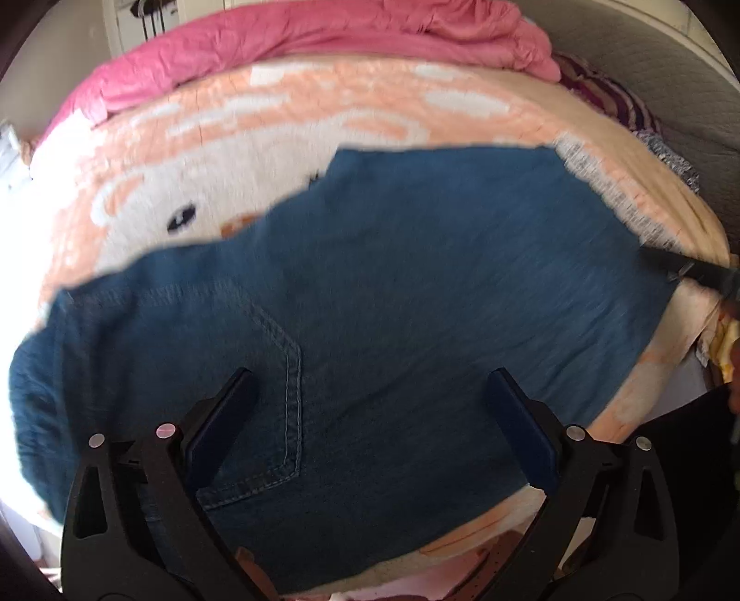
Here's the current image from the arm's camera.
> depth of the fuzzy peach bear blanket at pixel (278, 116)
10.7 inches
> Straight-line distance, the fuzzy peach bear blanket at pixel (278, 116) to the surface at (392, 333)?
11.4 inches
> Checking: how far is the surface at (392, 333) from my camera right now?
5.1 inches
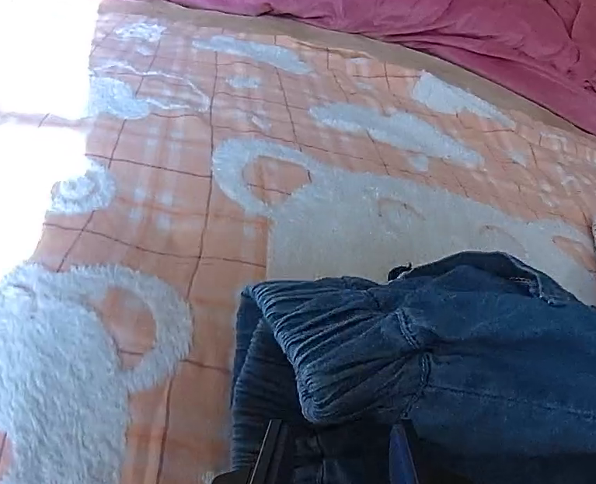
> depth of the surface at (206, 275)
10.5 inches
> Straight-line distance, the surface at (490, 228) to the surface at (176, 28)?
19.1 inches
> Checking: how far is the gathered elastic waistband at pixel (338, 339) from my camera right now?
5.7 inches
